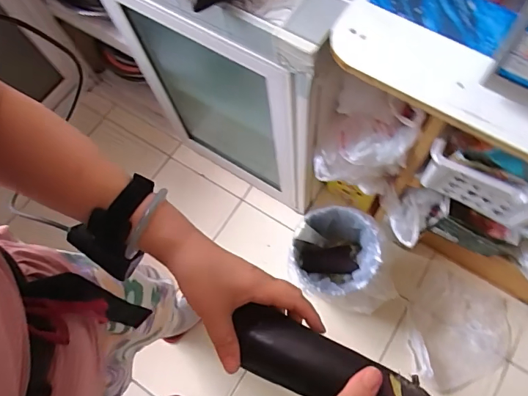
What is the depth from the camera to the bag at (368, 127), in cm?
87.2
